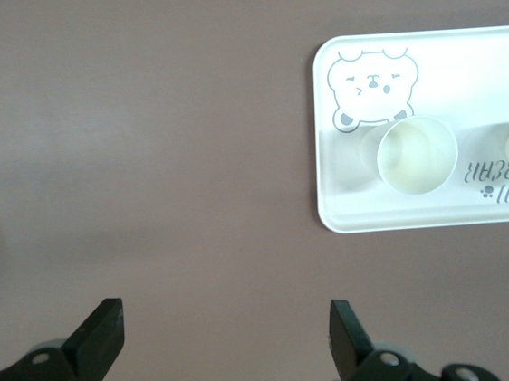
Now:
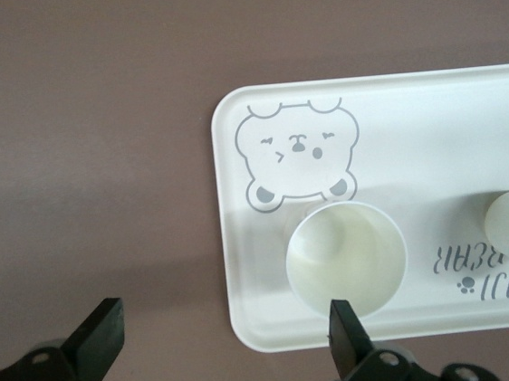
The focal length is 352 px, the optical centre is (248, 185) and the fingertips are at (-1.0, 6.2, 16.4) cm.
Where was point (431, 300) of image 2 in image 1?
[460, 202]
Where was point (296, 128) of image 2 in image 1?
[372, 70]
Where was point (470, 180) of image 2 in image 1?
[497, 113]
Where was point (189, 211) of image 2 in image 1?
[291, 130]
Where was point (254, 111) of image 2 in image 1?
[342, 56]
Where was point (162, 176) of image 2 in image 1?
[271, 104]
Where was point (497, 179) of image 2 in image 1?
out of view
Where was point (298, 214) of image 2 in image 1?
[370, 134]
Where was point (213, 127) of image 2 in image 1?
[314, 67]
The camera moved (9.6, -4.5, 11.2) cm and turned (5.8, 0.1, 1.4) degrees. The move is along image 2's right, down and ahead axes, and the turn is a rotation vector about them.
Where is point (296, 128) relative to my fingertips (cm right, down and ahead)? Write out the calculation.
Match in image 1: (372, 70)
Lens distortion: small
Corrected for the turn = (372, 70) rotated by (-5.8, -0.1, -1.4) degrees = (366, 105)
Shift in x = 366 − 296 = 70 px
Pixels from centre = 366 − 248 = 118 px
Depth = (focal length × move right − pixels from centre × move ahead) / shift = (352 × 9.6 − 118 × 11.2) / 70 = (3379.2 − 1321.6) / 70 = 2057.6 / 70 = 29.4 cm
Right of the camera = (x − centre x) × depth / focal length = (296 − 248) × 29.4 / 352 = 4.0 cm
Down from the camera = (y − centre y) × depth / focal length = (128 − 185) × 29.4 / 352 = -4.8 cm
From the fingertips = (right, down, depth) − fingertips = (4.0, -4.8, 29.4) − (-1.0, 6.2, 16.4) = (5.0, -11.0, 13.0) cm
If I closed now, would that point be between the fingertips? no
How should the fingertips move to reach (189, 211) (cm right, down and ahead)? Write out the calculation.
Match in image 1: (291, 130)
Lens distortion: small
Corrected for the turn = (291, 130) rotated by (-5.8, -0.1, -1.4) degrees = (289, 165)
Shift in x = 289 − 189 = 100 px
Pixels from centre = 289 − 248 = 41 px
Depth = (focal length × move right − pixels from centre × move ahead) / shift = (352 × 9.6 − 41 × 11.2) / 100 = (3379.2 − 459.2) / 100 = 2920 / 100 = 29.2 cm
Right of the camera = (x − centre x) × depth / focal length = (189 − 248) × 29.2 / 352 = -4.9 cm
Down from the camera = (y − centre y) × depth / focal length = (211 − 185) × 29.2 / 352 = 2.2 cm
From the fingertips = (right, down, depth) − fingertips = (-4.9, 2.2, 29.2) − (-1.0, 6.2, 16.4) = (-3.9, -4.0, 12.8) cm
If I closed now, would that point be between the fingertips? no
